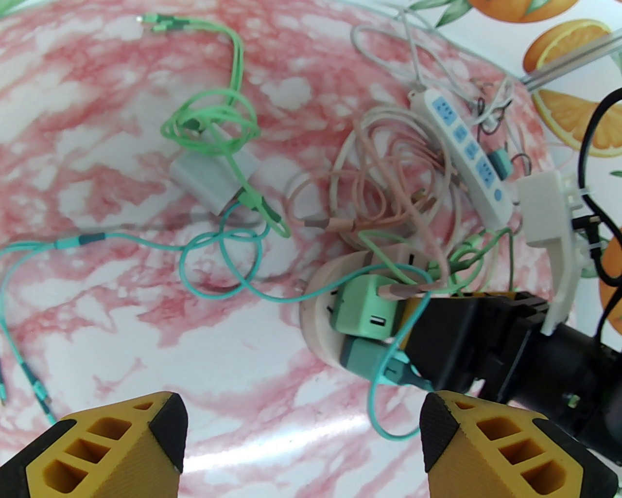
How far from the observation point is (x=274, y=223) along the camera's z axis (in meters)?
0.250

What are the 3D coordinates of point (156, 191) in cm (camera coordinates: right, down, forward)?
(-11.0, -4.5, 23.0)

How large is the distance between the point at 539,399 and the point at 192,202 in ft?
0.879

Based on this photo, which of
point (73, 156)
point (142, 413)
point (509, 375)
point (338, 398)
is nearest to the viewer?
point (142, 413)

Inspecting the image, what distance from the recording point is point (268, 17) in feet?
0.955

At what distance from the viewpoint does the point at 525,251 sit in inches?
16.18

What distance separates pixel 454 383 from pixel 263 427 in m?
0.157

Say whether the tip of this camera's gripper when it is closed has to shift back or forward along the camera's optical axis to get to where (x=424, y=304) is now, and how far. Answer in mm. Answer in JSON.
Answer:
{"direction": "forward", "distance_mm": 87}

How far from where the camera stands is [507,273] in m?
0.382

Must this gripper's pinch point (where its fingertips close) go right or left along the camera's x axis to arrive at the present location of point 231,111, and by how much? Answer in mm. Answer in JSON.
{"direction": "left", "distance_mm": 34}

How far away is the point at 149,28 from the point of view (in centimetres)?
23.8

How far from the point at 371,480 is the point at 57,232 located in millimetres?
365

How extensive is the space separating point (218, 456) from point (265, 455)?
0.130 feet

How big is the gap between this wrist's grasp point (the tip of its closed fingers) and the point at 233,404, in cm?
16.4

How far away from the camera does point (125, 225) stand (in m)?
0.218

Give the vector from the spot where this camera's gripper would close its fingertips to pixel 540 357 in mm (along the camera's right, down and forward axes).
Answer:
(132, 11, 38)

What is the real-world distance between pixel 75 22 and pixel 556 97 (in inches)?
35.80

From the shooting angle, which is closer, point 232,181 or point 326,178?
point 232,181

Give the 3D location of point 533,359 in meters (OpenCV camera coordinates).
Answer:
(0.124, 0.058, 0.133)

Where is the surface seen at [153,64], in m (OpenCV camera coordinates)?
(-0.135, -0.169, 0.238)

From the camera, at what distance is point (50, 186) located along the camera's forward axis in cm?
19.5

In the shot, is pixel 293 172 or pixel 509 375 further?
pixel 293 172

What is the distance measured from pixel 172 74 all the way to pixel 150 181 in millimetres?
106

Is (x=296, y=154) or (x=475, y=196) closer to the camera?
(x=296, y=154)

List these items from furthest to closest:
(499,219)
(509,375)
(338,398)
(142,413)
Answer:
(499,219) > (338,398) > (509,375) > (142,413)

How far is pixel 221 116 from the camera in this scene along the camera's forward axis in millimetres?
167

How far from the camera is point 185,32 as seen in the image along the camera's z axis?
0.253 metres
